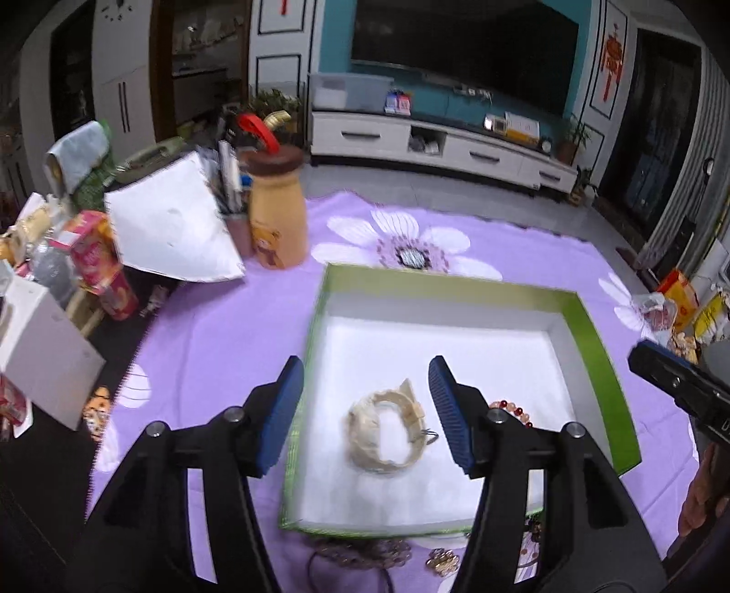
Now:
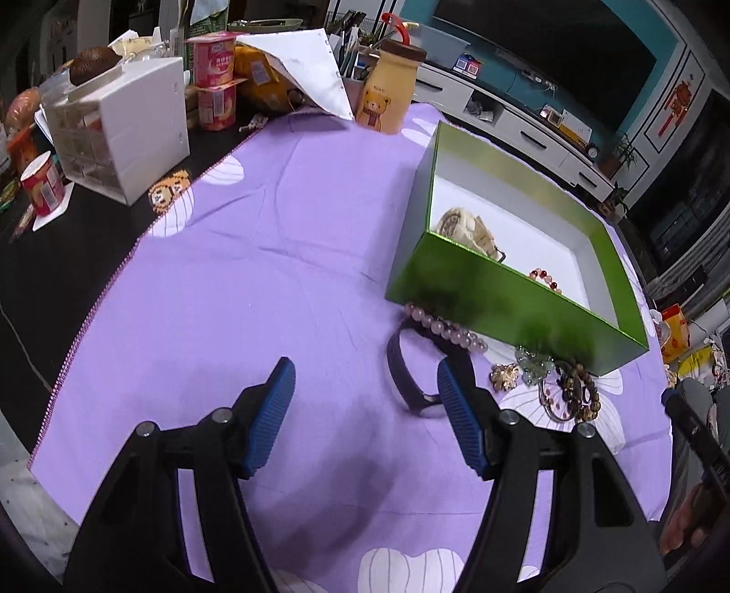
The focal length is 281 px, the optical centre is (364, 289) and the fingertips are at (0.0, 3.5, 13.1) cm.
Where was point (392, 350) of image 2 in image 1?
[309, 571]
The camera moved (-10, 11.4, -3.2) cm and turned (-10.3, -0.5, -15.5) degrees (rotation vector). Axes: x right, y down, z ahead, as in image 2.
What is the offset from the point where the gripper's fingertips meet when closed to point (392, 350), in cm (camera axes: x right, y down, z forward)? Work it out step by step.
Match in image 1: (309, 571)
Lens distortion: too large to triangulate
Depth ≈ 17.8 cm
Right of the camera = (x − centre x) × depth ÷ focal length = (392 − 364) × 17.8 ÷ 281 = 1.8 cm
Down from the camera = (y − centre y) × depth ÷ focal length = (350 − 289) × 17.8 ÷ 281 = 3.9 cm
Offset = (right, down, depth) − fingertips = (1.8, 3.9, 17.8) − (0.0, 3.5, 13.1) = (1.8, 0.4, 4.7) cm
Is that point where the fingertips would close? no
